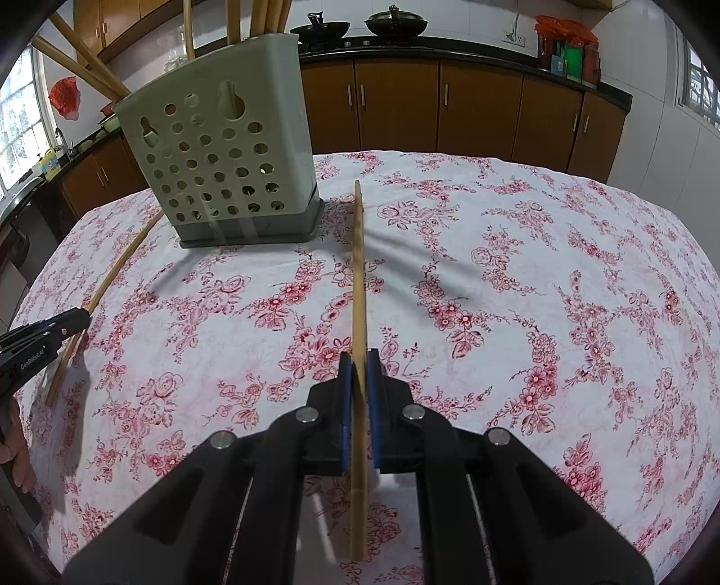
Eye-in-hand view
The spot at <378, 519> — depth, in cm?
8.4 cm
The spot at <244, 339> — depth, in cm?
14.5 cm
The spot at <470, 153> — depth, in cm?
118.8 cm
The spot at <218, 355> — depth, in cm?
13.9 cm
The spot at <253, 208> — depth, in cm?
17.9 cm
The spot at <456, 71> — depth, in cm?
87.4 cm
